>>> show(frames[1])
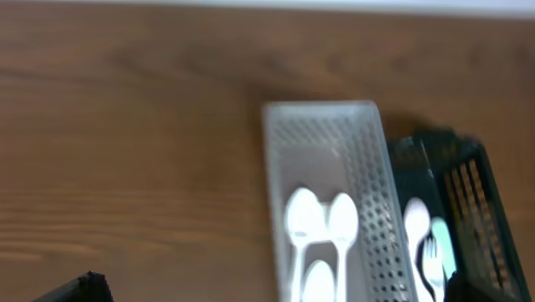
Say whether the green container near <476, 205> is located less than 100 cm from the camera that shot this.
yes

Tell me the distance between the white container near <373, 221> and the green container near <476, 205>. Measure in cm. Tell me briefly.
Around 12.6 cm, point to point.

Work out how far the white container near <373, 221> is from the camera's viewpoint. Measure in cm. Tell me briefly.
Depth: 39.8 cm.

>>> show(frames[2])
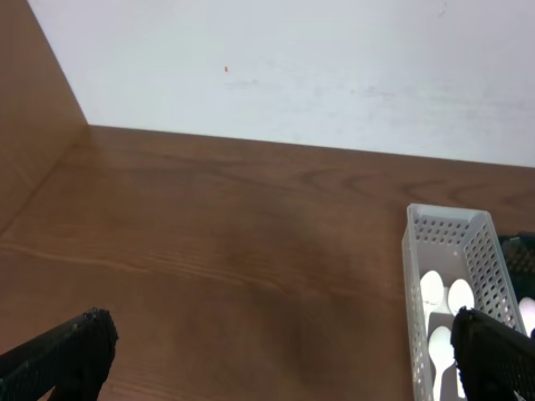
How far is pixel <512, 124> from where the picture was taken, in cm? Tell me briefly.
Depth: 66.5 cm.

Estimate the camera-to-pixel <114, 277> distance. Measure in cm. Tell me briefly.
It's 59.6 cm away.

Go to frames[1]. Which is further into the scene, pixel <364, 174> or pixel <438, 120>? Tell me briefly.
Pixel <438, 120> is the farther one.

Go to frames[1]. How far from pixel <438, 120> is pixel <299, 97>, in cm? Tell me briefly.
The distance is about 20.5 cm.

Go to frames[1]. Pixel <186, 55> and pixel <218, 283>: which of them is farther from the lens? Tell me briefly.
Pixel <186, 55>.

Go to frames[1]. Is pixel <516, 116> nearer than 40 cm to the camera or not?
no

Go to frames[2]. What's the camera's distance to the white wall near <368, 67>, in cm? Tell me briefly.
Around 63.2 cm.

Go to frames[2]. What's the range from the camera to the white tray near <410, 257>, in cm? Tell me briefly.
I'd estimate 53.4 cm.

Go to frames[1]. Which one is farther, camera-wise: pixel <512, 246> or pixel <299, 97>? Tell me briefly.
I'd go with pixel <299, 97>.

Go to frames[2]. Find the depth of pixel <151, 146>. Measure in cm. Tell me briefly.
80.5 cm or so.

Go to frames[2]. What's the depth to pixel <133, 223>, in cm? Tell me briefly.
Pixel <133, 223> sits about 66.7 cm away.

